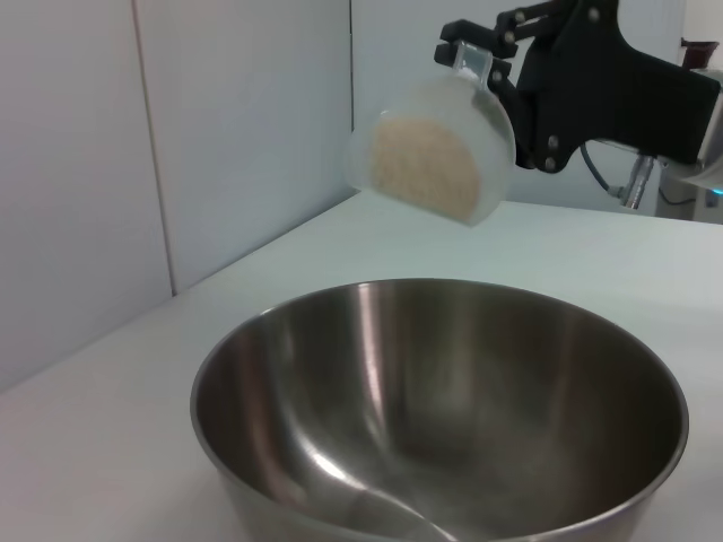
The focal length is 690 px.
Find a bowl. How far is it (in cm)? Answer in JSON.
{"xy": [415, 411], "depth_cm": 41.7}
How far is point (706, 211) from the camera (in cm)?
152.0
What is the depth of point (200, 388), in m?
0.31
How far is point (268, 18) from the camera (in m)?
0.68
